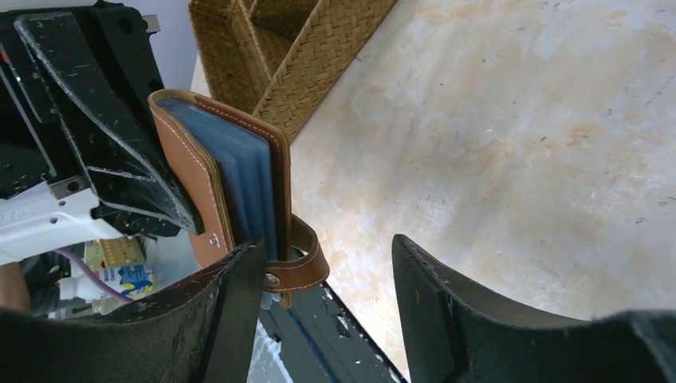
1. ok so the surface at (64, 69) and the surface at (558, 19), which one is further away from the camera in this shot
The surface at (558, 19).
2. The surface at (379, 211) closer than 0.22 m to the lens? (yes/no)
no
3. Report the point-to-point distance between the surface at (487, 292) and the surface at (467, 310).
Around 0.018 m.
4. What depth would a depth sensor at the camera report for the surface at (127, 116)?
Close to 0.171 m.
